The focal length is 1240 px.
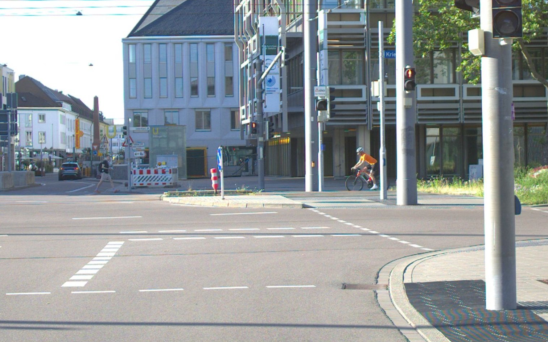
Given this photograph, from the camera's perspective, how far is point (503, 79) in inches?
2688

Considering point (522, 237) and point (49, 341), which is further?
point (522, 237)

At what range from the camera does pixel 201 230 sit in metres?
22.7

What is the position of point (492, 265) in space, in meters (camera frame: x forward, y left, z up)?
(15.81, -2.77, -1.19)

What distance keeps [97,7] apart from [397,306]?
85.6 feet

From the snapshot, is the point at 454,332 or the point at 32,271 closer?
the point at 454,332

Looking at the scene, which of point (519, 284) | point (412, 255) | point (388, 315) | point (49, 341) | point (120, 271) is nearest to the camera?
point (49, 341)

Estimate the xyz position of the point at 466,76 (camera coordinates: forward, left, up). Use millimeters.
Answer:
(67621, -10443, 5092)

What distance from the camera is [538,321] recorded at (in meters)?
10.7

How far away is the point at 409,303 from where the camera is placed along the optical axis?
12346 millimetres

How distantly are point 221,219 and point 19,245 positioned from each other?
6.70 metres

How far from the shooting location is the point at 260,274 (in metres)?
14.9

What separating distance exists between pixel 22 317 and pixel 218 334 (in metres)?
2.09

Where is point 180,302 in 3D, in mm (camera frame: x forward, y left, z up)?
(12269, 920, -1292)

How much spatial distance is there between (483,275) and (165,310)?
452 cm

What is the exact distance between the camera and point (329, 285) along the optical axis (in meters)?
13.9

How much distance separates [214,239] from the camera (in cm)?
2041

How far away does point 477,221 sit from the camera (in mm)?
24522

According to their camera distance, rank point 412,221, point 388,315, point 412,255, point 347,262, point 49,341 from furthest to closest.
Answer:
point 412,221, point 412,255, point 347,262, point 388,315, point 49,341

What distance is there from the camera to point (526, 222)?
80.5 feet

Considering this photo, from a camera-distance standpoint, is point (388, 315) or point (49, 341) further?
point (388, 315)

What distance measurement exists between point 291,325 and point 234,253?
7.35 m

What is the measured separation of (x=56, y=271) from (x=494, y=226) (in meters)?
10.8
